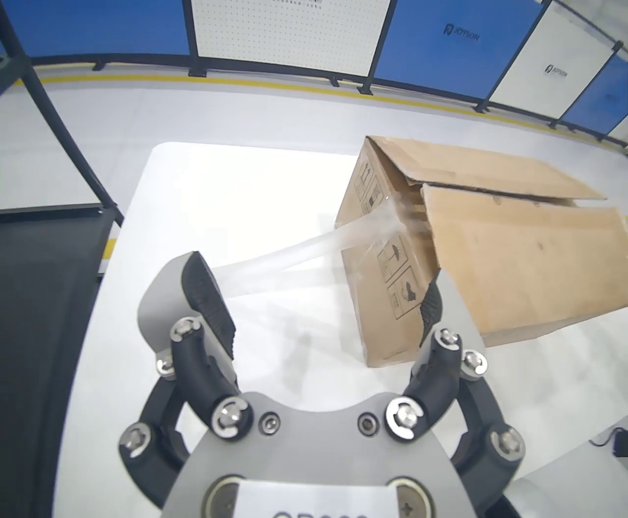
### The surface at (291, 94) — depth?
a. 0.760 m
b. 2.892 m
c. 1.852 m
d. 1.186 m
c.

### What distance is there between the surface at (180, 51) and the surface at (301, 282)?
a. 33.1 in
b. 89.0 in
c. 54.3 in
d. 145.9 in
b.

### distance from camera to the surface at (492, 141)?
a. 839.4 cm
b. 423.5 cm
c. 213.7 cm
c.

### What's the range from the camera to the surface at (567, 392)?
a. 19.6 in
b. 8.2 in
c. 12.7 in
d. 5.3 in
c.

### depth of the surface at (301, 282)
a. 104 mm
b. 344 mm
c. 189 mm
b.

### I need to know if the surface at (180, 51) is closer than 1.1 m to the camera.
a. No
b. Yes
a.

